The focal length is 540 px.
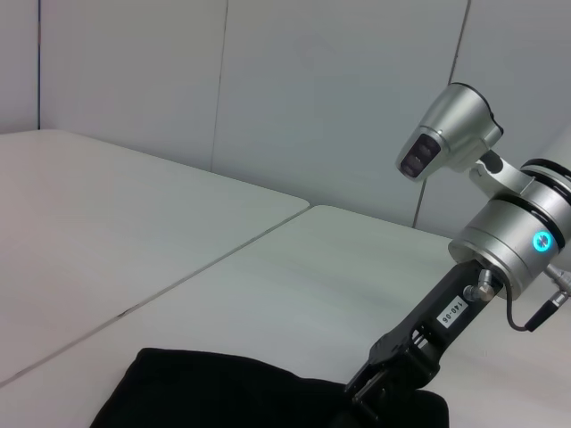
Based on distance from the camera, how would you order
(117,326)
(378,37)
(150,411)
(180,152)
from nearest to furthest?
1. (150,411)
2. (117,326)
3. (378,37)
4. (180,152)

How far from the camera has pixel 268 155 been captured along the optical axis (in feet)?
3.086

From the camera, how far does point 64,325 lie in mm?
464

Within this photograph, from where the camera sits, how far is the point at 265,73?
90.4 centimetres

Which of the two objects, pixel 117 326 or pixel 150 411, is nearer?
pixel 150 411

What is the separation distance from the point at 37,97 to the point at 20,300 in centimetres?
69.7

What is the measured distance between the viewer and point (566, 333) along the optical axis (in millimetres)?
595

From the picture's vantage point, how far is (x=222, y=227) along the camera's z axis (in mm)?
731

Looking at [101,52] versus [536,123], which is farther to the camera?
[101,52]

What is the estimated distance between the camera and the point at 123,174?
0.882 metres

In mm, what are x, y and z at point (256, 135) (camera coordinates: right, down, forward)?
(-39, -141, 940)

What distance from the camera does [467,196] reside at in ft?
2.731

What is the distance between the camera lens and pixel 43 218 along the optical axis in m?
0.671

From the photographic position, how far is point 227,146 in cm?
96.6

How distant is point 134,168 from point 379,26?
0.455 metres

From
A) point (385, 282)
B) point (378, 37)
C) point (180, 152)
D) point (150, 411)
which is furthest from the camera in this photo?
point (180, 152)

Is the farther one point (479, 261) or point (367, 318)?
point (367, 318)

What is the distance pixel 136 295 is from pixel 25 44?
2.342ft

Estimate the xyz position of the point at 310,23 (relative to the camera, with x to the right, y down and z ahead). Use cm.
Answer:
(4.8, -30.3, 85.5)

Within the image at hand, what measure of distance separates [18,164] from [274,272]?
18.77 inches

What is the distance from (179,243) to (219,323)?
7.11 inches

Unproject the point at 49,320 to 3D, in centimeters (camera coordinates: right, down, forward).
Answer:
(-19.6, 8.8, 46.8)

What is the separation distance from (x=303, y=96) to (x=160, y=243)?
0.378 metres
